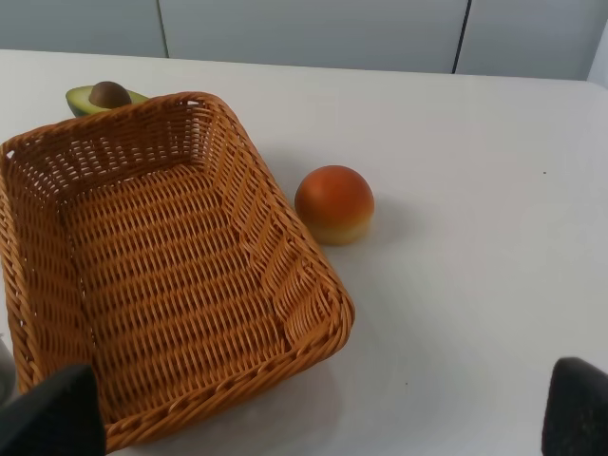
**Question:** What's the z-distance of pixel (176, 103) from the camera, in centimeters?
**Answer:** About 53.0 centimeters.

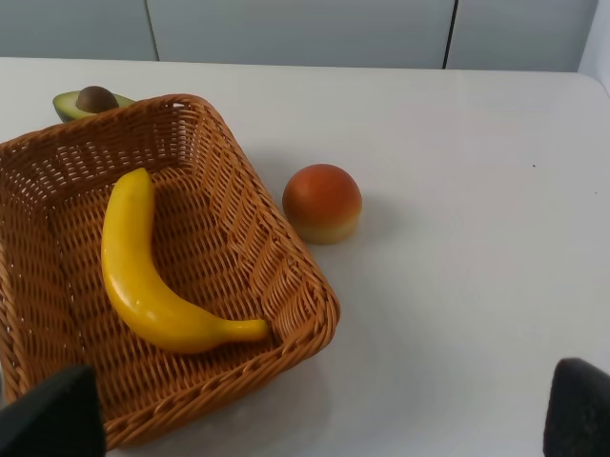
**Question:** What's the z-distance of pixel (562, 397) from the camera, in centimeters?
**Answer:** About 11.2 centimeters.

